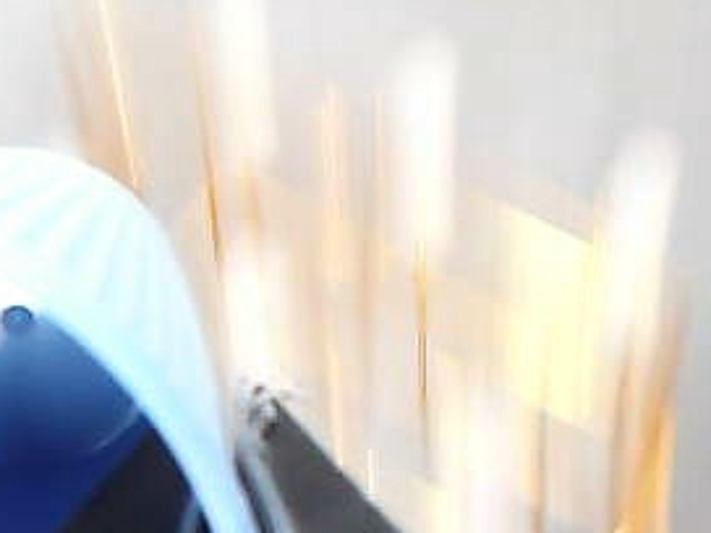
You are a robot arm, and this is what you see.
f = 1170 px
Pick the farther one: the rack at <427, 330> or the point at <118, 286>.
The rack at <427, 330>.
How far away from the viewer does the point at <479, 374> sit? I need it in inches.
20.5 inches.
Give the depth of the point at <670, 343> relative to the camera. I need it in inches.
20.7 inches.
Tell me if the point at <652, 97> is nearer to the camera than 53 inches.
Yes.
Please tell me the depth of the point at <615, 437> as seen from the camera. I need it in inches.
19.7 inches.
